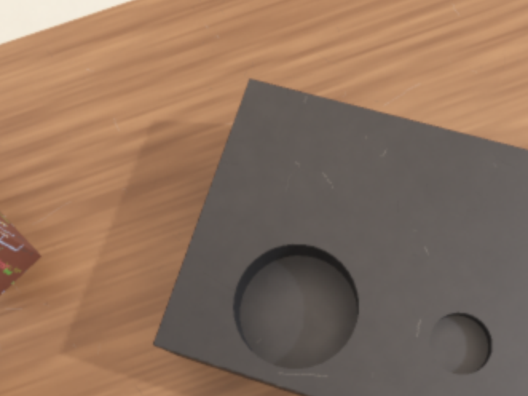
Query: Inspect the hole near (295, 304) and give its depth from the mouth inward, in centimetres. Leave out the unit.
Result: 2.0
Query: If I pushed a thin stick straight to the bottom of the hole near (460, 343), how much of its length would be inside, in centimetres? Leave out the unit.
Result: 0.8
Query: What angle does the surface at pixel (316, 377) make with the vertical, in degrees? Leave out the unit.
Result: 90
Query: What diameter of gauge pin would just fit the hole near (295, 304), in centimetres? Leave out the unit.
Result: 5.0
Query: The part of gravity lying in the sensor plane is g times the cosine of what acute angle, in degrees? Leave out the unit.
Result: 70
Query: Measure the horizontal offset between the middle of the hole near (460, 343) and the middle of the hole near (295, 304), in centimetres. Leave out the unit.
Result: 6.5
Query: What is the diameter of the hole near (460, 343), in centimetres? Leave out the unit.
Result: 2.4
